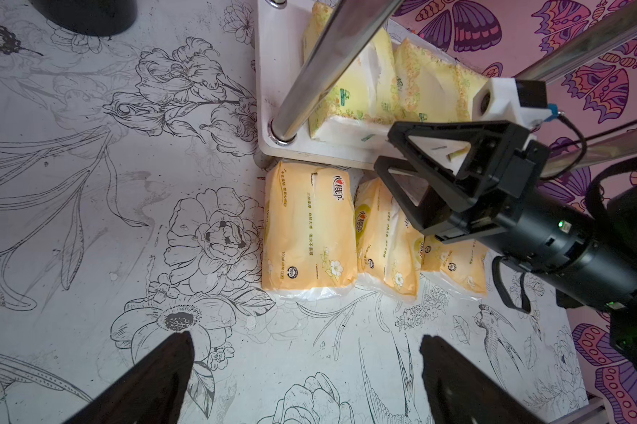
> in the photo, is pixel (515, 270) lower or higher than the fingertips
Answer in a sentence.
In the photo, pixel (515, 270) appears higher than the fingertips.
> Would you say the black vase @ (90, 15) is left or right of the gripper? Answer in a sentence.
Horizontally, the black vase @ (90, 15) is offset from the gripper to the left.
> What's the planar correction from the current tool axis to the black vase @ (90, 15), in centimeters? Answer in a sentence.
Aligning the claw with the black vase @ (90, 15) in gripper coordinates takes 20.1 cm to the left and 13.7 cm up.
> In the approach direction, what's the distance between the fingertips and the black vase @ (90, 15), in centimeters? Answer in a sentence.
The forward offset of the black vase @ (90, 15) from the gripper's fingertips along the tool axis is 21.5 cm.
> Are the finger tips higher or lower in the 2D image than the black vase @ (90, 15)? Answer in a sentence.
The finger tips are lower in the 2D image.
